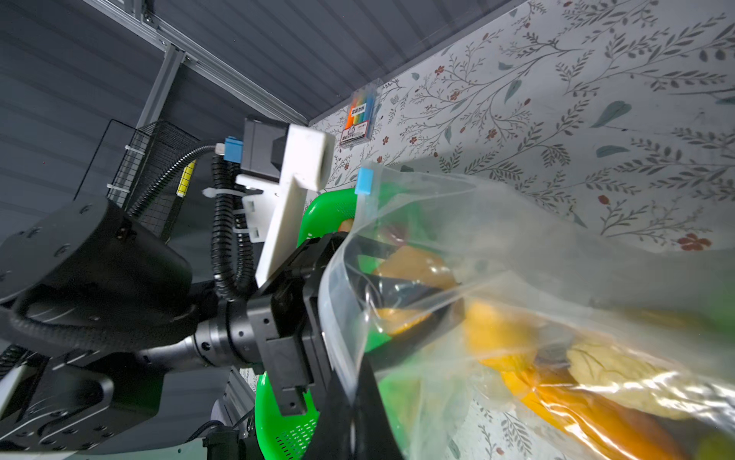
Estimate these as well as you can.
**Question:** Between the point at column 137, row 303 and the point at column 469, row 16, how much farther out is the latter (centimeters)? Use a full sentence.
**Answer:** Along the optical axis, the point at column 469, row 16 lies beyond the point at column 137, row 303 by 32.3 centimetres.

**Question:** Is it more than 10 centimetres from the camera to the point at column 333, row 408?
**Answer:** No

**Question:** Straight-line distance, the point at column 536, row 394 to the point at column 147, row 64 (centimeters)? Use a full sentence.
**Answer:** The Euclidean distance from the point at column 536, row 394 to the point at column 147, row 64 measures 90.7 centimetres.

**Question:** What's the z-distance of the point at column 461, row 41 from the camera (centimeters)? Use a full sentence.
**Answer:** The distance from the camera to the point at column 461, row 41 is 44.1 centimetres.

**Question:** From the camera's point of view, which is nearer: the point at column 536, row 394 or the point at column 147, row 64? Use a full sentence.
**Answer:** Of the two, the point at column 536, row 394 and the point at column 147, row 64, the one nearest the camera is the point at column 536, row 394.

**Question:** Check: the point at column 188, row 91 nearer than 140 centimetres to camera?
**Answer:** Yes

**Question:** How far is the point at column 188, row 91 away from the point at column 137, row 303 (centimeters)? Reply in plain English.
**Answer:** Straight-line distance, the point at column 188, row 91 to the point at column 137, row 303: 74.1 centimetres.

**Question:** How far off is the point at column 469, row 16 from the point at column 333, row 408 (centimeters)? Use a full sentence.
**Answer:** Measured point to point, the point at column 333, row 408 and the point at column 469, row 16 are 58.3 centimetres apart.

